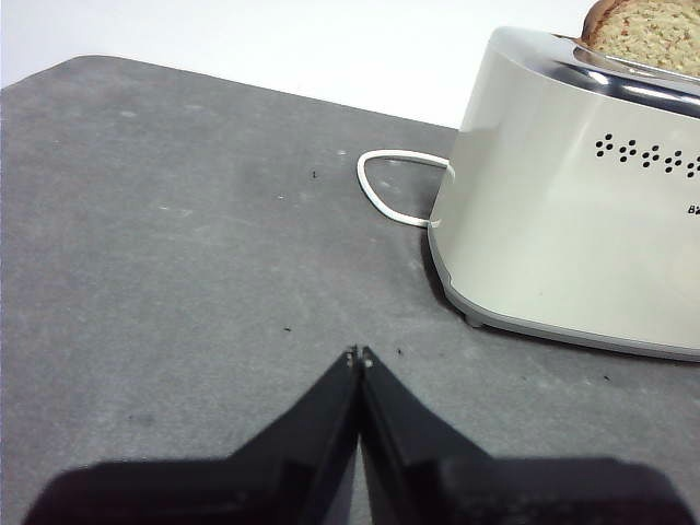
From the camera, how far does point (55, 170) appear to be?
41.8 centimetres

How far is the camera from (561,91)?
0.864 ft

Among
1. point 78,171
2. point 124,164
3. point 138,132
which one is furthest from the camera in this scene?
point 138,132

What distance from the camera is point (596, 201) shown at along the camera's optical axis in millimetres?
285

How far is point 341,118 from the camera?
691 millimetres

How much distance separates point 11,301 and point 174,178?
0.19 metres

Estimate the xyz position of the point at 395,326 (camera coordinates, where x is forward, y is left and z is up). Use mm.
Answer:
(339, -25, -43)

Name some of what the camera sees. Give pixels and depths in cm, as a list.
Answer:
- toaster (580,240): 29.9 cm

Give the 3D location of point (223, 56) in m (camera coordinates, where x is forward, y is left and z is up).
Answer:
(0.717, 0.193, 0.297)

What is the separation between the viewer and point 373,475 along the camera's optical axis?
0.10m

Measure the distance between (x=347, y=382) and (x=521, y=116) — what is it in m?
0.23

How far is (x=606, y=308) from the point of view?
1.074ft

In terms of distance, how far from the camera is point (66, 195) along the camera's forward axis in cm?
39.1

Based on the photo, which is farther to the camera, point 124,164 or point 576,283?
point 124,164

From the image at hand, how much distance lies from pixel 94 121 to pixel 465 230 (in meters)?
0.41

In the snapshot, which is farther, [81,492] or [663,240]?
[663,240]

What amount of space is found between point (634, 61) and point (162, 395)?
353 mm

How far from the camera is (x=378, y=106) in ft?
2.50
